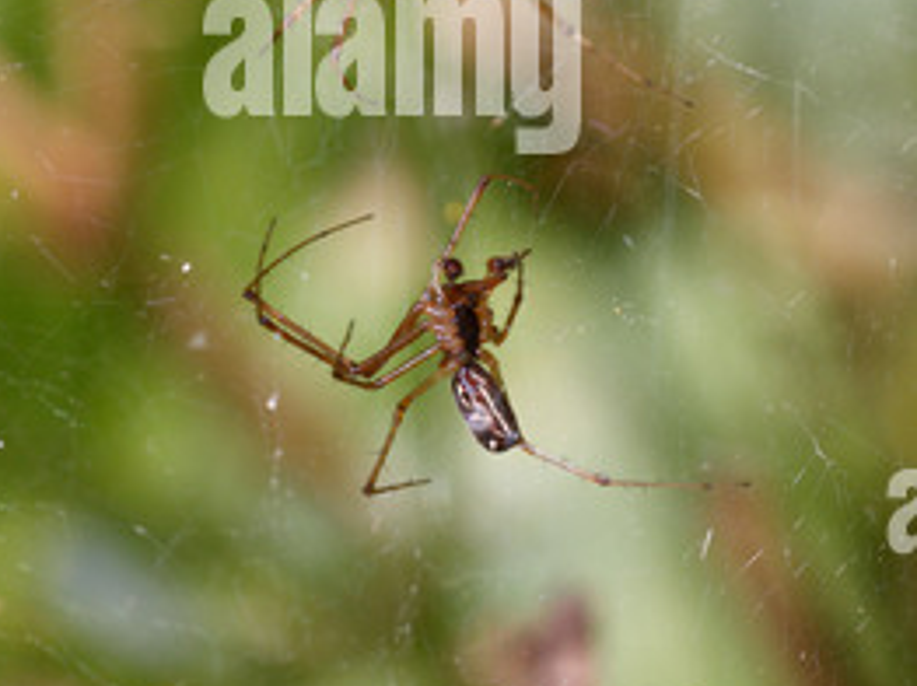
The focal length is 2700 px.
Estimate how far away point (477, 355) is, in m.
0.09
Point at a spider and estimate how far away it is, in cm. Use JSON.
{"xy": [449, 344], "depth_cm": 8.5}
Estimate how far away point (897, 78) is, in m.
0.09
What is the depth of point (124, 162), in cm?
8.5
